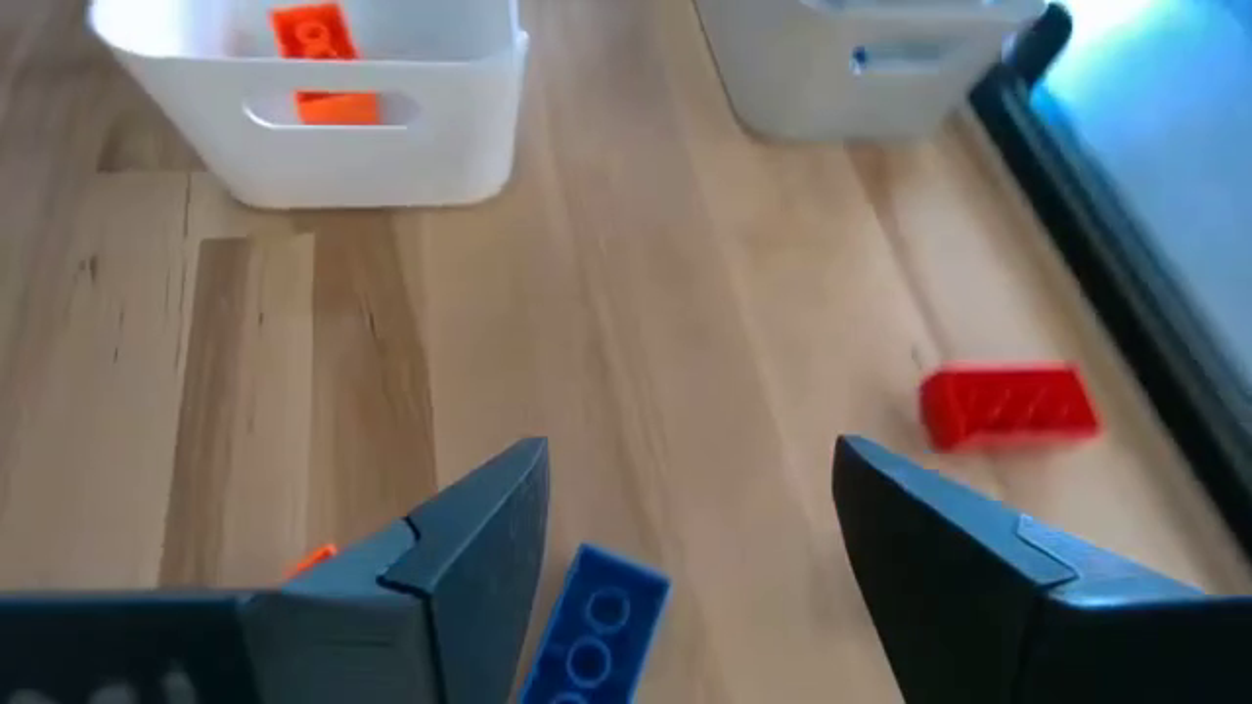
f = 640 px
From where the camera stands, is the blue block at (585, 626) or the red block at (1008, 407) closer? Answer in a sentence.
The blue block at (585, 626) and the red block at (1008, 407) differ in depth, and the closer of them is the blue block.
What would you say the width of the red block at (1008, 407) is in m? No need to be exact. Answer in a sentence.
The red block at (1008, 407) is approximately 0.03 meters in width.
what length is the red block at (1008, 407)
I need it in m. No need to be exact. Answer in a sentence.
From one end to the other, the red block at (1008, 407) is roughly 0.07 meters.
